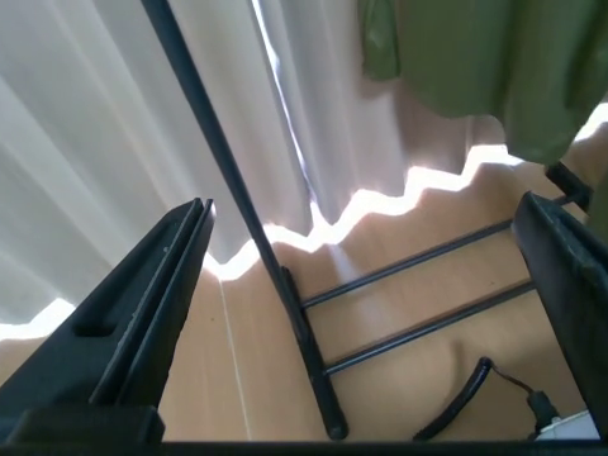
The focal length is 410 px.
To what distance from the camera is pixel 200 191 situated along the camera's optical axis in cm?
81.7

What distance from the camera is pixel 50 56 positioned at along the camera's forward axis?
583 millimetres

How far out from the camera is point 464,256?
91.0 centimetres

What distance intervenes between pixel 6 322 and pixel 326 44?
3.097 ft

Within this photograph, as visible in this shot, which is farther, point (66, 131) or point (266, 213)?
point (266, 213)

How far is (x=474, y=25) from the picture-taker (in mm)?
556

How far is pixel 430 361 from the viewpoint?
2.596ft

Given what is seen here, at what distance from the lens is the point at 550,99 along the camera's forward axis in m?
0.573

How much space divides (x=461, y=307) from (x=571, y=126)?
1.346ft

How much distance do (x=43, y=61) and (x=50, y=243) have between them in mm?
390

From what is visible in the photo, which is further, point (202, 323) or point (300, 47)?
point (202, 323)

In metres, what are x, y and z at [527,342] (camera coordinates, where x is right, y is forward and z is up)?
(0.440, 0.774, -0.226)

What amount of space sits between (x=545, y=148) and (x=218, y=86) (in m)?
0.543

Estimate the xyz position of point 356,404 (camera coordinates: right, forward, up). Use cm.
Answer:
(10.1, 77.1, -33.5)

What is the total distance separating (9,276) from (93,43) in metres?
0.560

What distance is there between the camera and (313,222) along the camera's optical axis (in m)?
0.959

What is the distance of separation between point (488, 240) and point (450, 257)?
10.1cm

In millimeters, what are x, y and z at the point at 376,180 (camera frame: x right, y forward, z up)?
(168, 932, 109)

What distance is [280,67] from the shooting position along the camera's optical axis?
66.7 cm

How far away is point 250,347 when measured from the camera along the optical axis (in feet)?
2.863

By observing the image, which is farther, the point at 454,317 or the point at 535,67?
the point at 454,317
